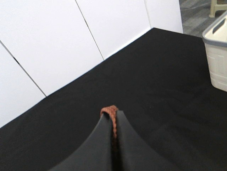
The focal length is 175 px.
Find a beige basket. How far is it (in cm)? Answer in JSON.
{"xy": [216, 53], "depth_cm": 55.2}
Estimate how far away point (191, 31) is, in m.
2.201
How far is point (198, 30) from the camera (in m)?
2.169
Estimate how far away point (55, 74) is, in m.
0.975
